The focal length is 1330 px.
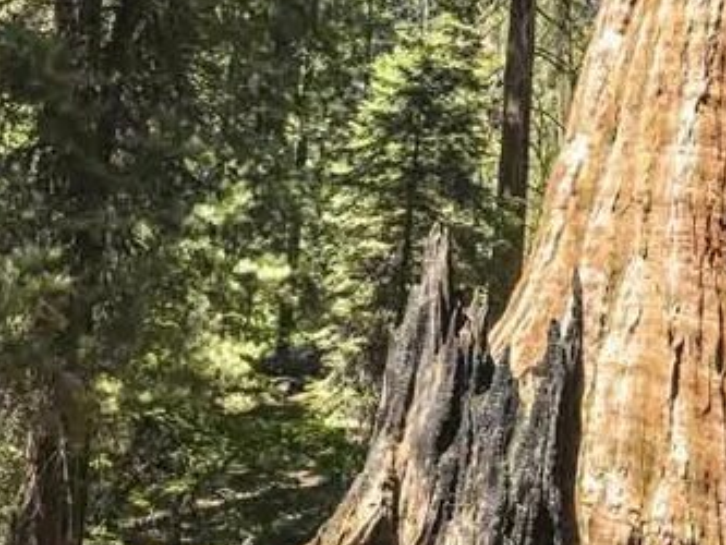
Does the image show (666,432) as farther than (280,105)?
No

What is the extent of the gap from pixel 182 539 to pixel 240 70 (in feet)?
22.1

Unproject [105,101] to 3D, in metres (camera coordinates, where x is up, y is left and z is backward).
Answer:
(1.40, 2.07, -11.12)

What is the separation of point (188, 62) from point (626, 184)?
7.09 meters

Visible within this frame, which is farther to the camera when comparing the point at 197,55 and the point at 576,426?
the point at 197,55

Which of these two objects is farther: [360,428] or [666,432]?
[360,428]

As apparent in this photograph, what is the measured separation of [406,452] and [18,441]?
683cm

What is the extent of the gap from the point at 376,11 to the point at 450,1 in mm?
10432

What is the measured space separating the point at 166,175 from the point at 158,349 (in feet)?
4.83

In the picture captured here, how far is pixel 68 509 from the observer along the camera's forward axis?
483 inches

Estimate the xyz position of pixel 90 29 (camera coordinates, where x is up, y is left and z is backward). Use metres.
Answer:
(2.06, 2.28, -11.51)

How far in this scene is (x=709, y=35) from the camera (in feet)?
19.4

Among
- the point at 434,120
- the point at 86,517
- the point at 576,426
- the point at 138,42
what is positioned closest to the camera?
the point at 576,426

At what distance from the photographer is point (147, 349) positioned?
10865 millimetres

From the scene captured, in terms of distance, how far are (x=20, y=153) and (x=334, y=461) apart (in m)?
7.14

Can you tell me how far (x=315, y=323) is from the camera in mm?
21259

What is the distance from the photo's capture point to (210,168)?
1192 cm

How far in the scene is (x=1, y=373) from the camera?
10430 millimetres

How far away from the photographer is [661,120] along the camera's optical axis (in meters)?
5.92

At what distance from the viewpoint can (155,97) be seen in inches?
463

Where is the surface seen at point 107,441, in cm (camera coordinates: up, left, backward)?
(-136, 205, -1135)

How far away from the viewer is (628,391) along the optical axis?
563 centimetres

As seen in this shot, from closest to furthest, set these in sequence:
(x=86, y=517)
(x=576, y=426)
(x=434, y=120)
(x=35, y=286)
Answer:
(x=576, y=426) → (x=35, y=286) → (x=86, y=517) → (x=434, y=120)
